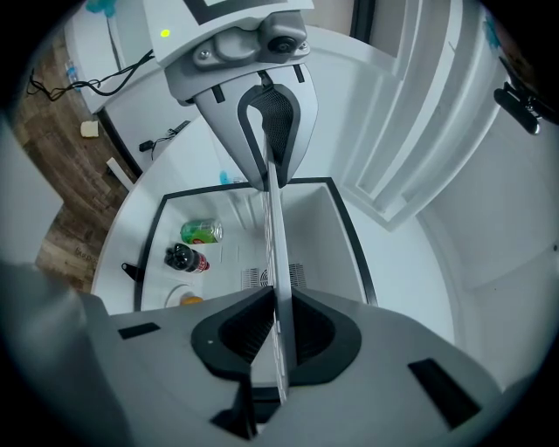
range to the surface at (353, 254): 20 cm
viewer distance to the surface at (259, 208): 34 cm
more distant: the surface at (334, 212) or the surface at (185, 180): the surface at (185, 180)
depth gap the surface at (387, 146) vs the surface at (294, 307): 68 cm
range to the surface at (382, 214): 89 cm
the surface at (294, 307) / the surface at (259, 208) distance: 28 cm
